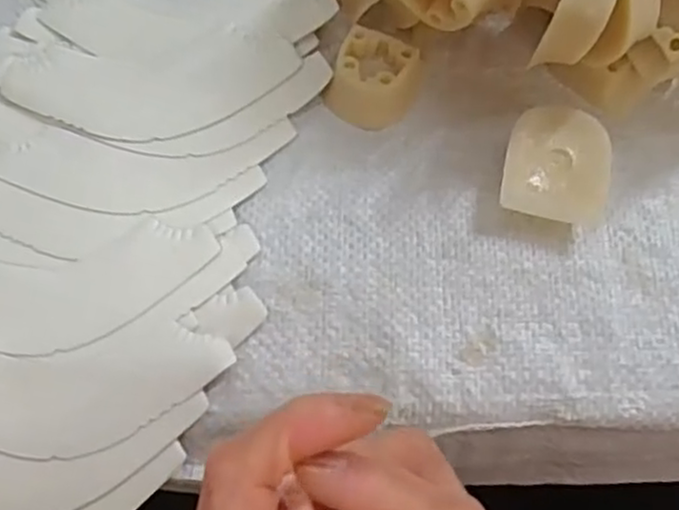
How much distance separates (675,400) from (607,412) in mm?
26

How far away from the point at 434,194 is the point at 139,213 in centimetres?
11.6

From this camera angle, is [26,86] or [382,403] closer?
[382,403]

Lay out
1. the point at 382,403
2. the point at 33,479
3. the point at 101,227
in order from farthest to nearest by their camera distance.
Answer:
the point at 101,227
the point at 33,479
the point at 382,403

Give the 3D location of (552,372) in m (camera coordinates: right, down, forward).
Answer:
(0.078, 0.043, 0.254)

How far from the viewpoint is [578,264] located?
0.267 meters

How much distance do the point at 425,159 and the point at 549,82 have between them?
67mm

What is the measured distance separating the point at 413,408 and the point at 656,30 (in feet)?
0.551

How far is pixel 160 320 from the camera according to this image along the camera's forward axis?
24.9cm

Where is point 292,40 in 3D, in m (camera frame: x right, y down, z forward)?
(-0.020, -0.091, 0.288)

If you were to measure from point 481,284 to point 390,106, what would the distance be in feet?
0.266

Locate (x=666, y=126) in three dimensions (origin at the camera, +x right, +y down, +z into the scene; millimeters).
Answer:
(138, -55, 290)

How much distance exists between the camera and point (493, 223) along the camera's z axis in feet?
0.893

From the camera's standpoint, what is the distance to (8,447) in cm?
23.8

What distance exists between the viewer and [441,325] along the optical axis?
10.16 inches

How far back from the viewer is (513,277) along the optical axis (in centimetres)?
26.5

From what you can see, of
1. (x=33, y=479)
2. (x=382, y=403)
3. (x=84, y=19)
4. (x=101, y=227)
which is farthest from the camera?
(x=84, y=19)

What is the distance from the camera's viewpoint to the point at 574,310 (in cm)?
26.2

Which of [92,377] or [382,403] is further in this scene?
[92,377]

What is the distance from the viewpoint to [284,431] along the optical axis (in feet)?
0.520

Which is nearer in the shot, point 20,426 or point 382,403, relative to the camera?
point 382,403

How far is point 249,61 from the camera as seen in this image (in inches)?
11.23

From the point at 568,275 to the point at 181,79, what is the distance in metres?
0.174
